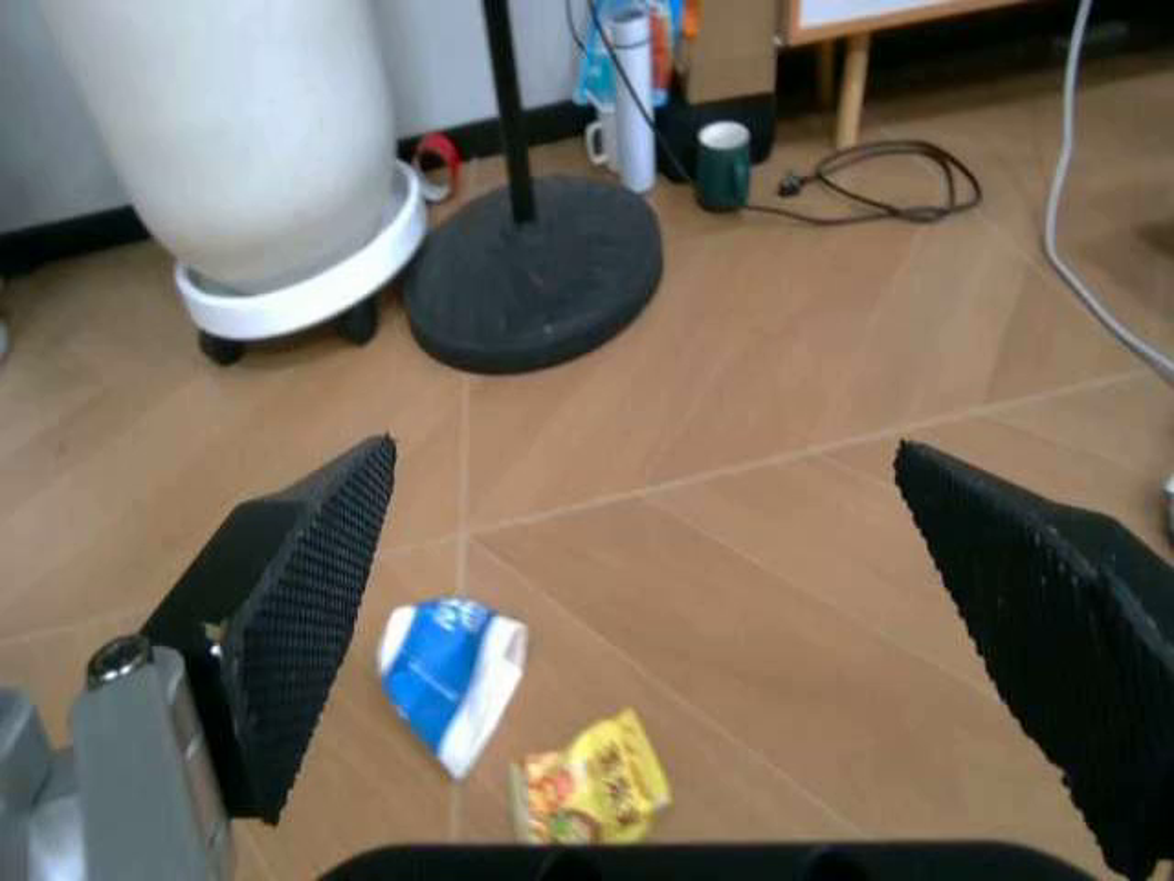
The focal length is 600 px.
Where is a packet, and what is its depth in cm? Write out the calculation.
Location: (446, 678)
Endpoints: (380, 646), (505, 709)
Size in pixels = √((505 − 380)² + (709 − 646)²) = 140 px
Actual size ≈ 11.3 cm
Depth = focal length × actual size ÷ size in pixels = 600 × 11.3 ÷ 140 = 48.4 cm
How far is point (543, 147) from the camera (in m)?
1.243
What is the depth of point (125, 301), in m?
1.070
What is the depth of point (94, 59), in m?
0.645
